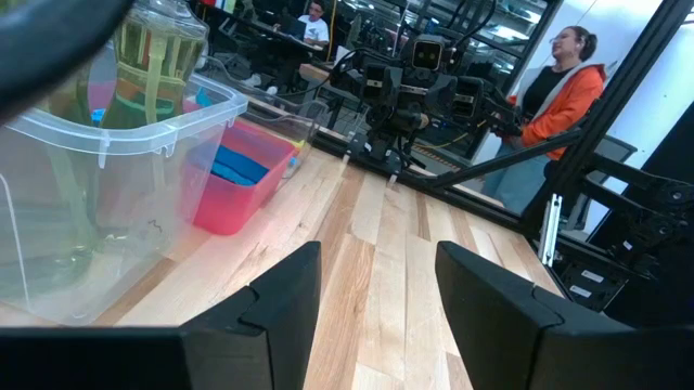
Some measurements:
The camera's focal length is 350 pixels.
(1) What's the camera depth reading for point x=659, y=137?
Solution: 2.502 metres
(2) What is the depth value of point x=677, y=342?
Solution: 0.036 metres
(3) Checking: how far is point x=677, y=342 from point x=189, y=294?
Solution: 0.310 metres
